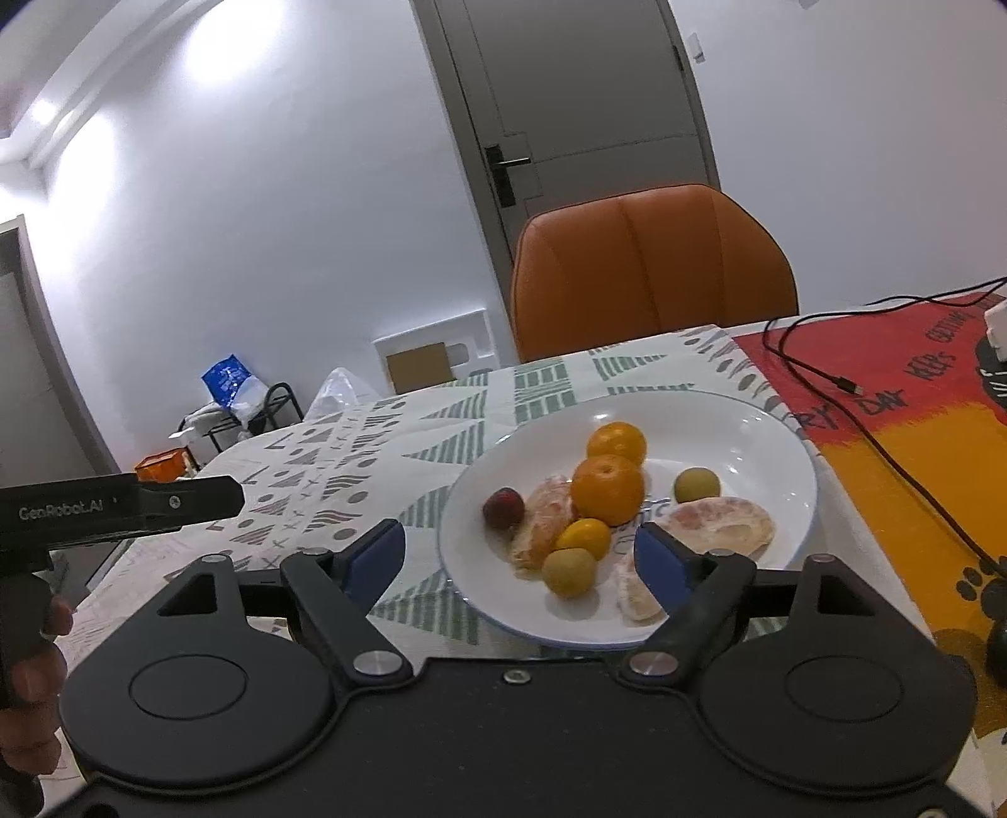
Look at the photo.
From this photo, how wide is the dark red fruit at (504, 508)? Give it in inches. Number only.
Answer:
1.0
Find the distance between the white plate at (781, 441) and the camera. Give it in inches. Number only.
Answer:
9.1
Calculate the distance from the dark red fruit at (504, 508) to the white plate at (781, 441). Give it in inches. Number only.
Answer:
6.3
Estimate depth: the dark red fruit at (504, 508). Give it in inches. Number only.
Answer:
10.2
